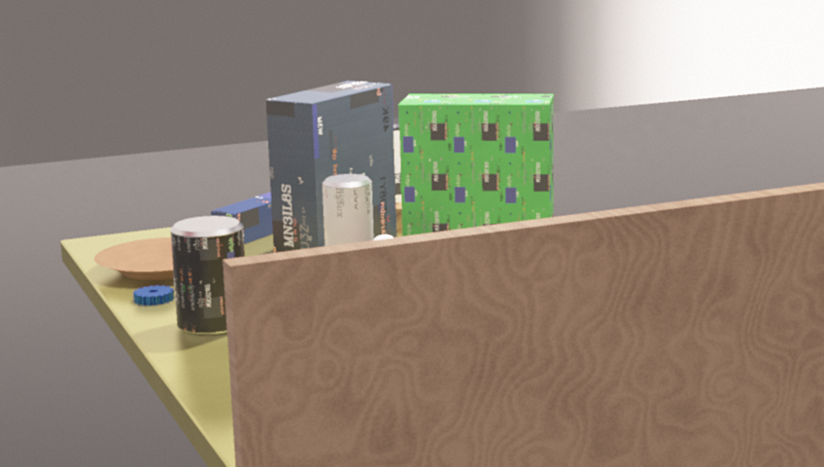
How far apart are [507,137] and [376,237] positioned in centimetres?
25.8

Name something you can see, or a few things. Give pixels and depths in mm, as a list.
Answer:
- can (203, 271): 1455 mm

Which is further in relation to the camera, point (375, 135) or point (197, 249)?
point (375, 135)

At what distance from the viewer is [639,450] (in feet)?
3.95

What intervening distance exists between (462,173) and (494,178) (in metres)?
0.04

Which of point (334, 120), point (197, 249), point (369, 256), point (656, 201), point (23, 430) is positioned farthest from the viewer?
point (656, 201)

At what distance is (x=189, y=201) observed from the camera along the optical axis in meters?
5.34

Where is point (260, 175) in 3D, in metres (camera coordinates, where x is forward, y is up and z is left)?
(5.768, 0.230, 0.602)

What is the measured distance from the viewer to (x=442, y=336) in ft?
3.64

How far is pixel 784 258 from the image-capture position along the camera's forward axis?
121.9 cm

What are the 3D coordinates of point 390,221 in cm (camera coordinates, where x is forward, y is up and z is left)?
(179.5, 1.5, 2.7)

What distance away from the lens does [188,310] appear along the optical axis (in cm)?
147.1

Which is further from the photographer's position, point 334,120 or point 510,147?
point 334,120

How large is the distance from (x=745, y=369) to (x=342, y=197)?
0.50 m

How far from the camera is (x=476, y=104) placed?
1.52 metres

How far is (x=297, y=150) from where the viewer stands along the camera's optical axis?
166.2cm

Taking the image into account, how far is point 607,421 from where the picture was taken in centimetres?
118.6

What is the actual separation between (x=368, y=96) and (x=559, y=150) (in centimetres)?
444.0
